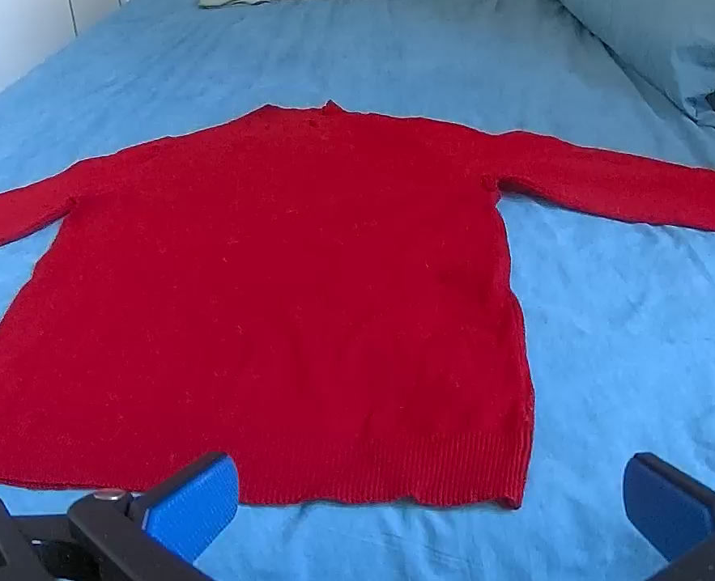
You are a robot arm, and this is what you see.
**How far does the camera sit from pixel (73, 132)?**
Close to 82.5 cm.

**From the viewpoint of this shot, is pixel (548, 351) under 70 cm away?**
yes

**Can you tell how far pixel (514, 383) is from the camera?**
Estimated at 39.4 cm.

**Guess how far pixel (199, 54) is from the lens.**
Depth: 106.9 cm.

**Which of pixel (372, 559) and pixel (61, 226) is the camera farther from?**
It's pixel (61, 226).

